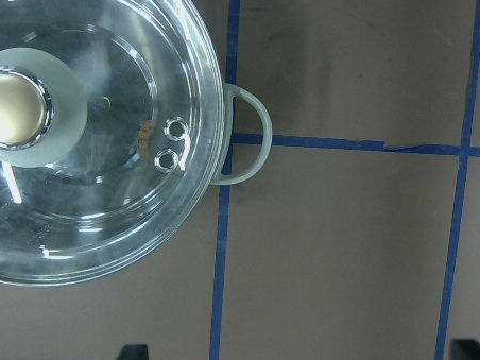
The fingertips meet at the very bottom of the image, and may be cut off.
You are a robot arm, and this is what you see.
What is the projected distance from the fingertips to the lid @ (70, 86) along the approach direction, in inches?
5.3
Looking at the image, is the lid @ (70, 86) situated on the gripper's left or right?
left
